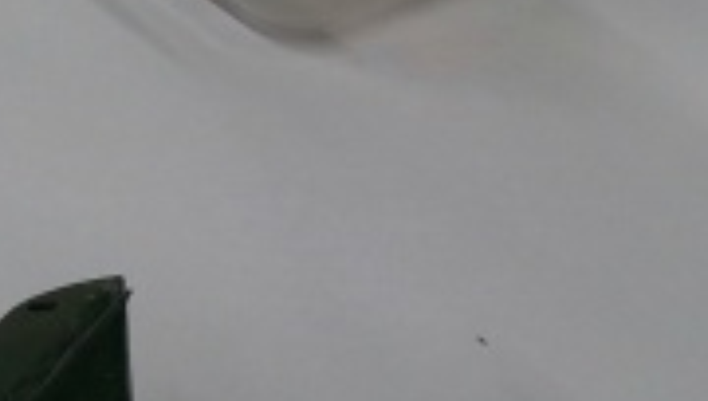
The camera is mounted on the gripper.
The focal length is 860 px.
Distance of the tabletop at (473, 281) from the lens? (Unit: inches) 7.4 in
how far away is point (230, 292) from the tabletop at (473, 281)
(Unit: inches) 2.1 in
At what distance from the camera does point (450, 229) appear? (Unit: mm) 200 mm
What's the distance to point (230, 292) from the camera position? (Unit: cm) 17.4 cm
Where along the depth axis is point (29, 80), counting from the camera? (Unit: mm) 214 mm
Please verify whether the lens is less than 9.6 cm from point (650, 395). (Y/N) N
